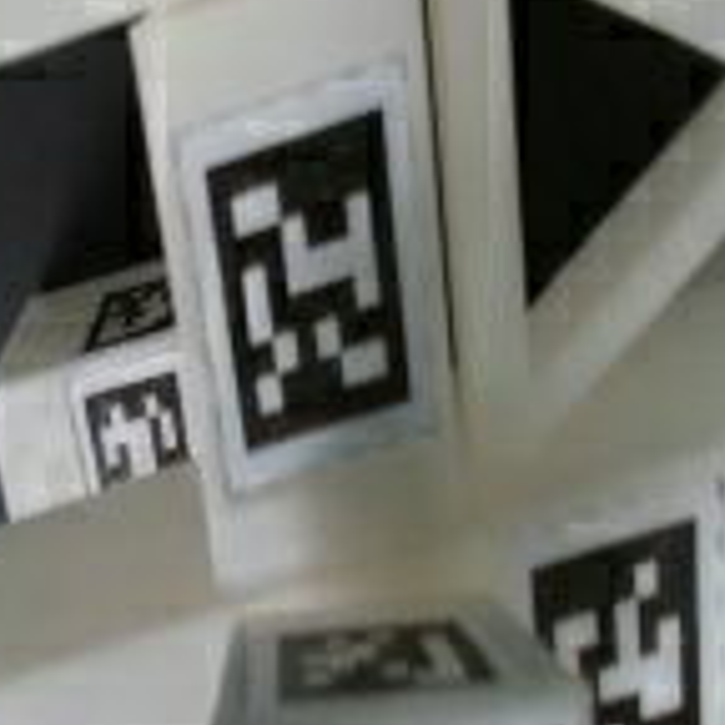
> What's the z-distance of the spot at (168, 103) from the camera? Measure in centimetres. Answer in JSON.
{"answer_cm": 9.1}
> Taking 6.8 cm as the threshold, is the spot at (138, 339) beyond it from the camera? Answer in JSON.
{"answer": true}
> What's the range from the camera to the spot at (229, 354)? Measure in centimetres. Answer in JSON.
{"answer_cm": 9.6}
> Range to the spot at (244, 375)? Measure in centimetres. Answer in JSON.
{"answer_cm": 9.7}
